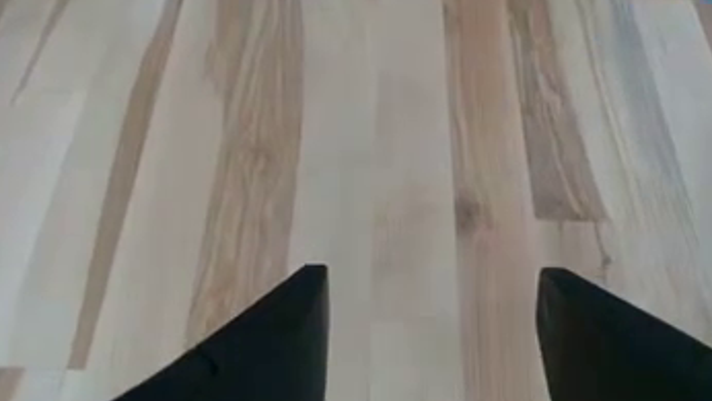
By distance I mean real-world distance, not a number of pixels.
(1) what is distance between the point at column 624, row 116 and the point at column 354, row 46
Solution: About 17.3 centimeters.
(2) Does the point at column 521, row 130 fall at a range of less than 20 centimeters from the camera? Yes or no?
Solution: No.
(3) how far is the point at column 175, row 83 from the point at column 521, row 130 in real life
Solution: About 21.3 centimeters.
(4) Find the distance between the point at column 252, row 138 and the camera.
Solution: About 39.0 centimeters.
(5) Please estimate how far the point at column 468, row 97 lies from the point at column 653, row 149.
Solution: About 11.2 centimeters.
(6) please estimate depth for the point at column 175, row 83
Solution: About 41.4 centimeters.
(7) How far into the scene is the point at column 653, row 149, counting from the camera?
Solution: About 38.5 centimeters.
